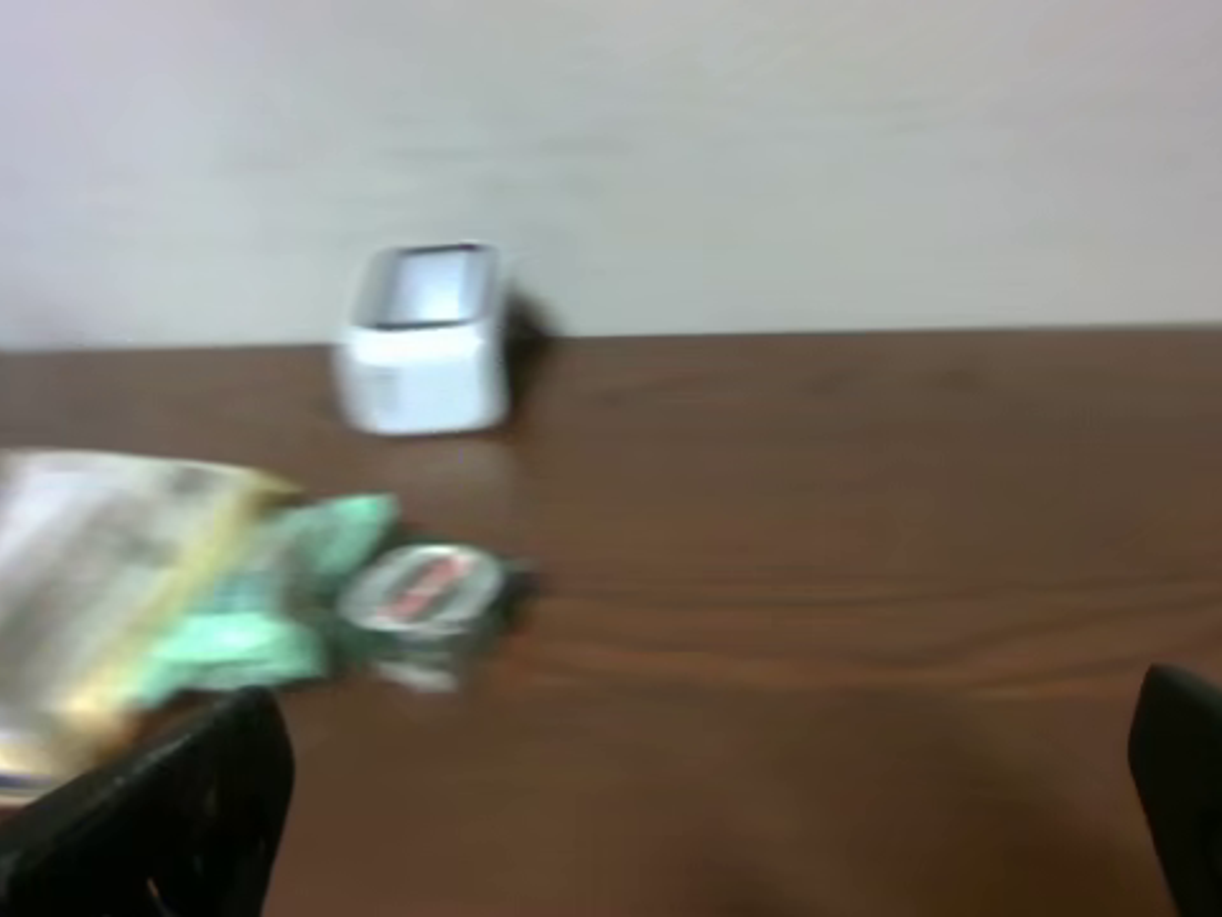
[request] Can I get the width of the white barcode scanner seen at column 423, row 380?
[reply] 3.8 in
